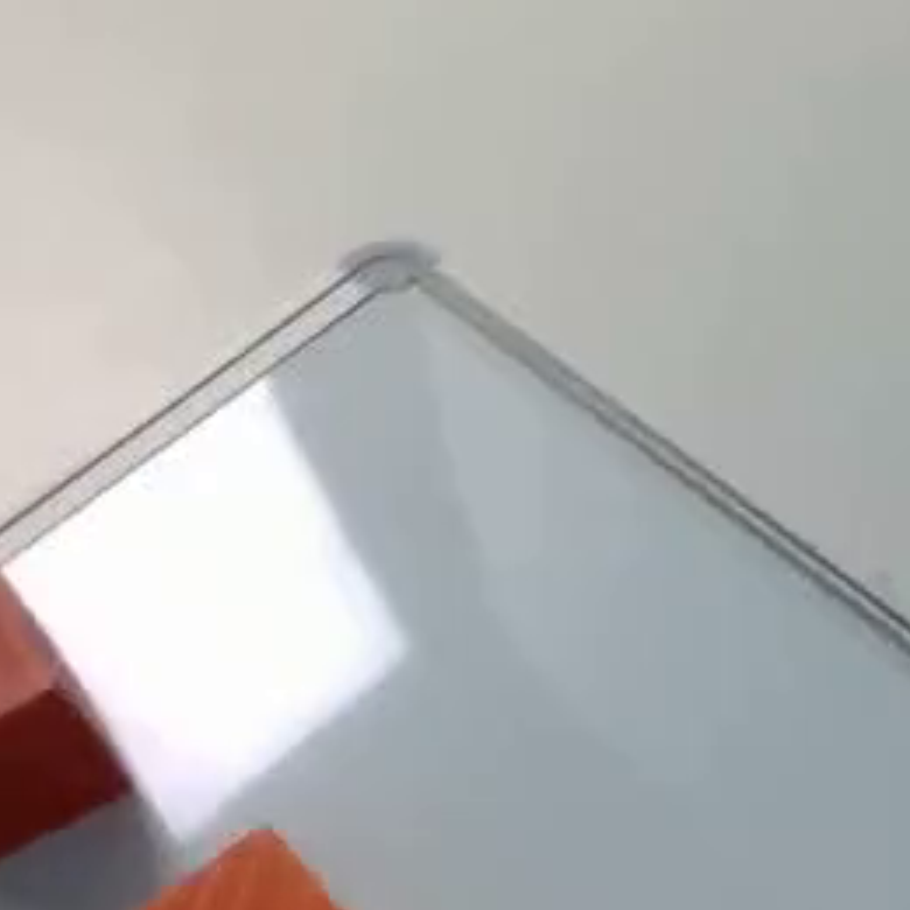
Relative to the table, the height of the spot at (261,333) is 0.0 centimetres.
